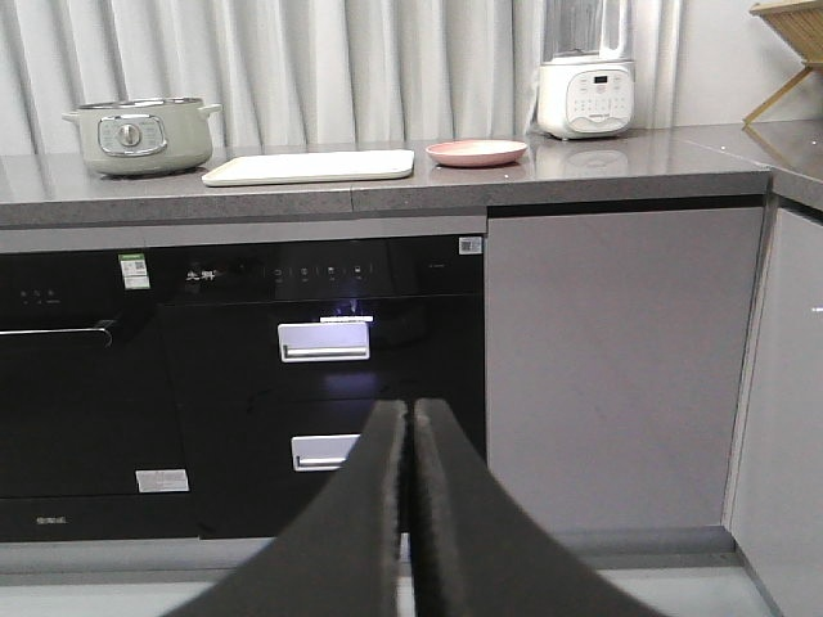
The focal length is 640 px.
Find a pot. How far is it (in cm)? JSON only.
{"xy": [142, 135], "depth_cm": 120.5}
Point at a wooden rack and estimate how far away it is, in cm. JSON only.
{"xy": [795, 19], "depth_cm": 136.4}
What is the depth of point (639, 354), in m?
1.161
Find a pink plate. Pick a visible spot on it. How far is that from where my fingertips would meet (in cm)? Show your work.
Where the fingertips would meet: at (411, 448), depth ~ 12.0 cm
Pink plate: at (476, 154), depth ~ 121.4 cm
Forward = object depth - fingertip depth = 121.4 - 12.0 = 109.4 cm
Right of the fingertips ~ 12.4 cm
Down from the fingertips ~ -28.6 cm
Straight-line distance = sqrt(forward**2 + right**2 + down**2) = sqrt(109.4**2 + 12.4**2 + (-28.6)**2) = 113.8 cm
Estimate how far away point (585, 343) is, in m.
1.155
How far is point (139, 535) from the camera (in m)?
1.337
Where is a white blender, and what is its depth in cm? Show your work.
Position in the image: (587, 71)
Edges: (540, 69), (633, 69)
Size in the image = 633 - 540 = 93 px
Physical size ~ 19.9 cm
Distance = focal length * physical size / size in the image = 640 * 19.9 / 93 = 136.9 cm
